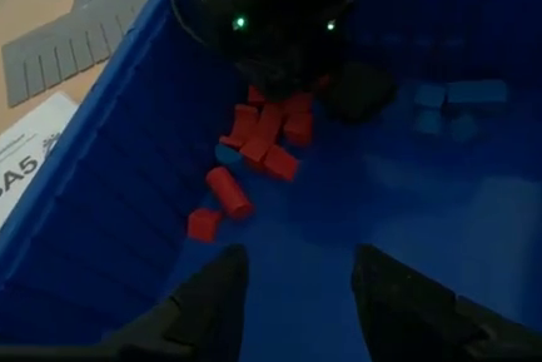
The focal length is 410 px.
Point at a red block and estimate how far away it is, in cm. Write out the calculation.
Position in the image: (204, 218)
Edges: (198, 240), (207, 208)
Size in pixels = √((207 − 198)² + (240 − 208)²) = 33 px
Physical size ≈ 3.8 cm
Depth = focal length × physical size ÷ size in pixels = 410 × 3.8 ÷ 33 = 47.2 cm
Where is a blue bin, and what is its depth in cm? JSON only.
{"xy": [516, 213], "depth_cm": 40.1}
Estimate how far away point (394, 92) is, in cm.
38.1
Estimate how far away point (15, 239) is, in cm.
27.4
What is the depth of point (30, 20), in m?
0.813
